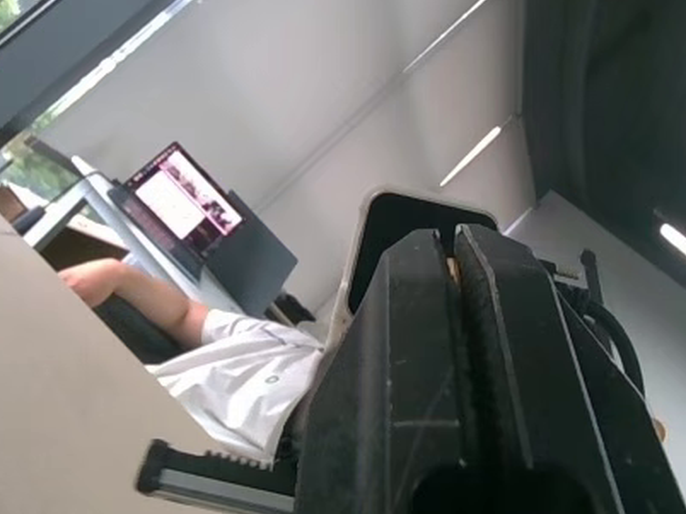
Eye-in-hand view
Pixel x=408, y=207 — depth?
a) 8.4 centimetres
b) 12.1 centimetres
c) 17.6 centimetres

c

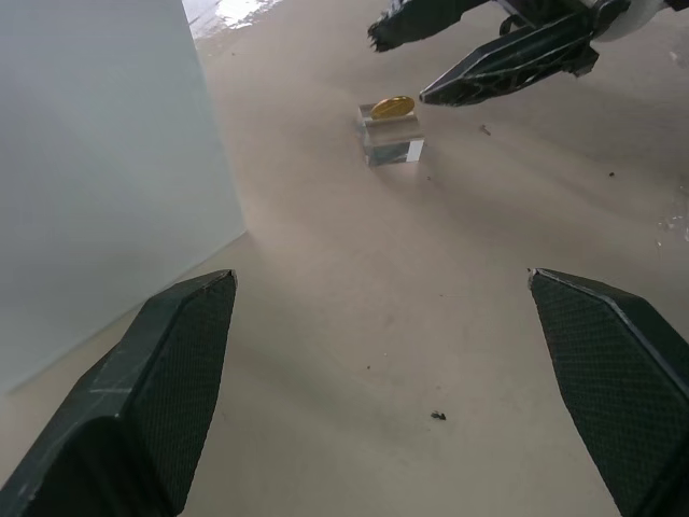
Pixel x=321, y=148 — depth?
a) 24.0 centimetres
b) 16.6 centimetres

a

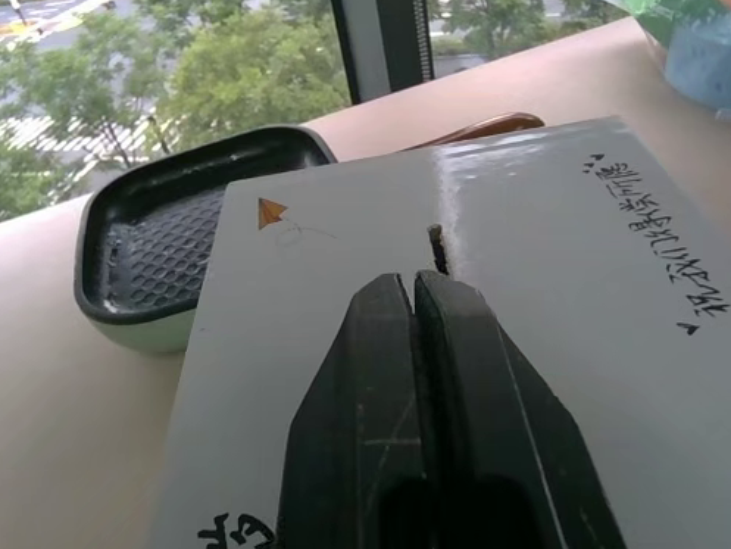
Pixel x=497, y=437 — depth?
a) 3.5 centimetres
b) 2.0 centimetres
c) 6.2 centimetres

c

